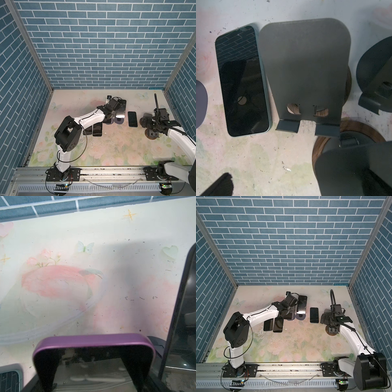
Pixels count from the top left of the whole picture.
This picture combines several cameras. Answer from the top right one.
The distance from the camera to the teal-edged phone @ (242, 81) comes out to 0.203 metres.
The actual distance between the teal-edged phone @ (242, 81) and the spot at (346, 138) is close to 0.160 metres.
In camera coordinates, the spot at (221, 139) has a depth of 0.217 metres.
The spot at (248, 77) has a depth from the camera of 0.201 metres.
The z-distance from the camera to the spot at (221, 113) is 0.219 metres.
